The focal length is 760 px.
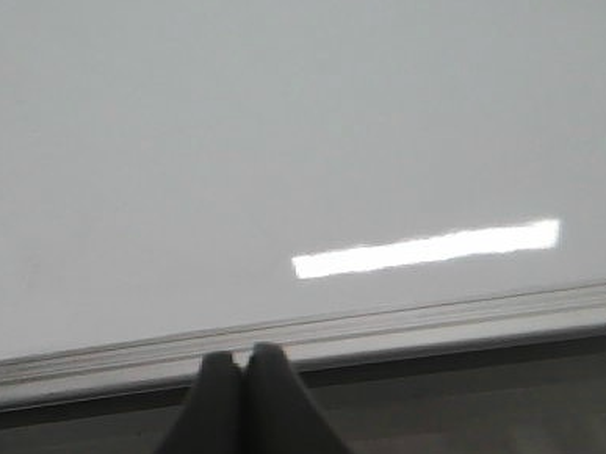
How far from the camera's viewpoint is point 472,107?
1.027 ft

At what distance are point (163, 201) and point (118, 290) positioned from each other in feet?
0.139

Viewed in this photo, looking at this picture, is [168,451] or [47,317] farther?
[47,317]

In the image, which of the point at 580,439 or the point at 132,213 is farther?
the point at 580,439

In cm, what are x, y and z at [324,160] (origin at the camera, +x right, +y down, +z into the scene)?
(0.9, -2.8, 31.8)

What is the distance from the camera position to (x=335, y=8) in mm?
322

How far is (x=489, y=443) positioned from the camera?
37.7 centimetres

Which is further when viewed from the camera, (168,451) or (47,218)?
(47,218)

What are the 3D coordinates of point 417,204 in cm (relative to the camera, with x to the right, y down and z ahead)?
(4.6, -0.9, 31.3)

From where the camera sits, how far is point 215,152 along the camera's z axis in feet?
1.060

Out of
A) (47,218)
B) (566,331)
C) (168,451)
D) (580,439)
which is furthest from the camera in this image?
(580,439)

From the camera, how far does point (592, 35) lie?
31.0 cm

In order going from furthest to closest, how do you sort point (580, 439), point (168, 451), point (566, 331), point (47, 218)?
point (580, 439) → point (47, 218) → point (566, 331) → point (168, 451)

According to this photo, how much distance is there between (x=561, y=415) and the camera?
369 mm

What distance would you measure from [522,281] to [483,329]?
2.5 cm

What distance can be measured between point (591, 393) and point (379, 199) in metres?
0.138

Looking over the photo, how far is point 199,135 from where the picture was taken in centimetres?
32.4

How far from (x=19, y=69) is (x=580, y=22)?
23.8 cm

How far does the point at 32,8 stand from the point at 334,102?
0.475 feet

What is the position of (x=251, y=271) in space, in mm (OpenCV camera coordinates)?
(-21, 18, 317)

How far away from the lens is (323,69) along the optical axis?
321 millimetres

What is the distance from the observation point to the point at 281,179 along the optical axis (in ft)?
1.047

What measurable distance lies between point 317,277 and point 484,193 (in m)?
0.075
